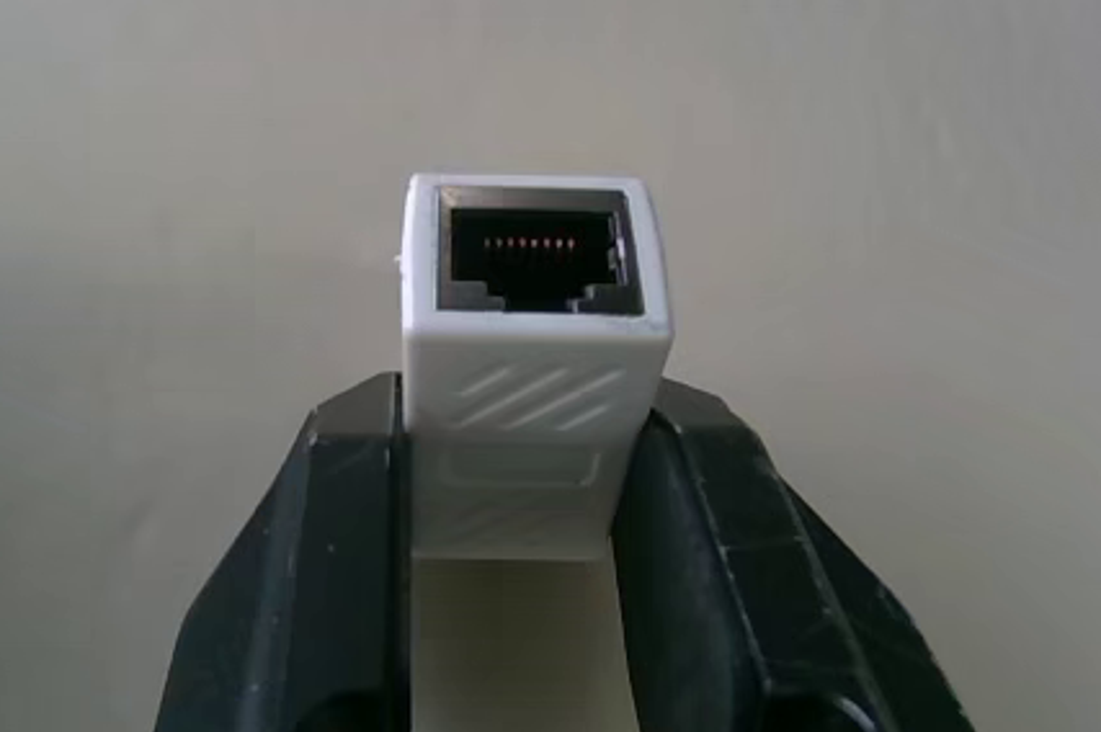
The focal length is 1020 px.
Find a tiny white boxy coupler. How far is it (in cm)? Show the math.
Pixel: (529, 351)
Opposite edges: (404, 365), (664, 370)
Size in pixels = √((664 − 404)² + (370 − 365)²) = 260 px
Actual size ≈ 2.0 cm
Distance from the camera = focal length × actual size ÷ size in pixels = 1020 × 2.0 ÷ 260 = 7.8 cm
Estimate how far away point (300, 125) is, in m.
0.123
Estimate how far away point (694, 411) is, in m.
0.085
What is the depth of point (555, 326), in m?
0.077
